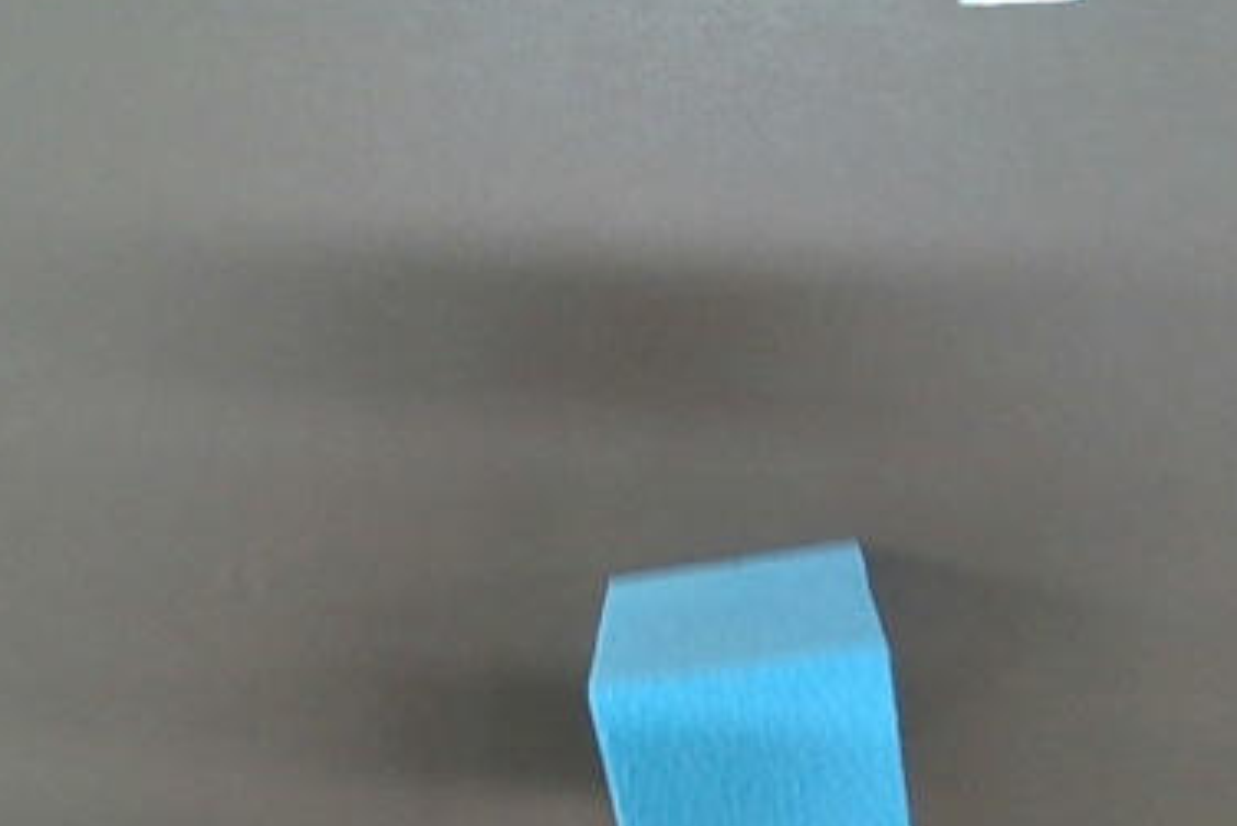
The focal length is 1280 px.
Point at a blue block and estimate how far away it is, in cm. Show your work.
Position in the image: (741, 672)
Edges: (606, 768), (895, 726)
Apparent size = √((895 − 606)² + (768 − 726)²) = 292 px
Real size ≈ 5.5 cm
Depth = focal length × real size / apparent size = 1280 × 5.5 / 292 = 24.1 cm
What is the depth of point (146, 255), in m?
0.282
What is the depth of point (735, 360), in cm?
28.5
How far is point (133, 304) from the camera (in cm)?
28.7
